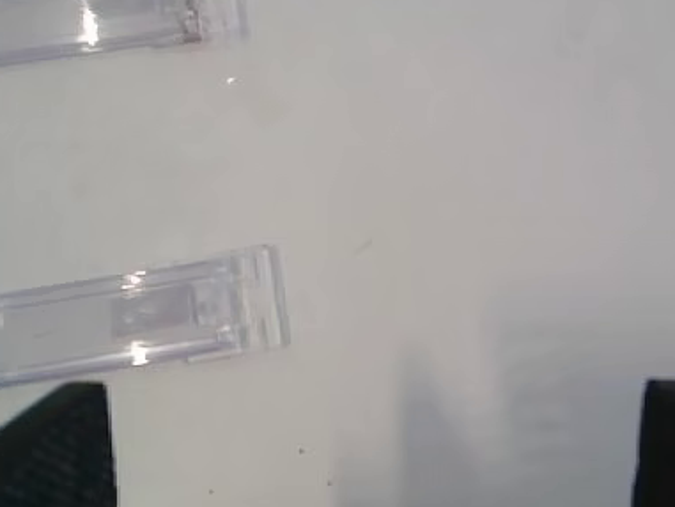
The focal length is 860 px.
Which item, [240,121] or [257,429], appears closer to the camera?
[257,429]

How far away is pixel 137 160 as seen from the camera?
0.33 meters

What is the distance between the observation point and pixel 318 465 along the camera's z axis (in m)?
0.30

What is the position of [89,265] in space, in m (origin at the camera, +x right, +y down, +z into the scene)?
(-0.090, 0.004, 0.322)

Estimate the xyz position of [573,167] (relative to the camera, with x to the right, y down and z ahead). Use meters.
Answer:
(0.088, -0.032, 0.320)

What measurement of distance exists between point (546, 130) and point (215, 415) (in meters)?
0.16

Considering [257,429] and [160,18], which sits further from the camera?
[160,18]

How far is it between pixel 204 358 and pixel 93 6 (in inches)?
5.75

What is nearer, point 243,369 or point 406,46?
point 243,369

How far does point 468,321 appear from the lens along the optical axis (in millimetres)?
309

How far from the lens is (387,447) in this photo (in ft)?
0.98

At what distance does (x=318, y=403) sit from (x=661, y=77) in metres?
0.18

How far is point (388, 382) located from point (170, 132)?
12.5cm

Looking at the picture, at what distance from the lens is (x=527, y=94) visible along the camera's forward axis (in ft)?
1.07

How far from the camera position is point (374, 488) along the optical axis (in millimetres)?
297

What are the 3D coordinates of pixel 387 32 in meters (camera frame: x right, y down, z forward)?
(0.019, -0.086, 0.337)

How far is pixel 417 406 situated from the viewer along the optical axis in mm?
303

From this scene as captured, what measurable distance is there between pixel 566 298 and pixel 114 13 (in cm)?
20.5

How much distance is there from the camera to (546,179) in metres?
0.32

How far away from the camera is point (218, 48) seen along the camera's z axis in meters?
0.34

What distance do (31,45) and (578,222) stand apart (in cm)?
21.9
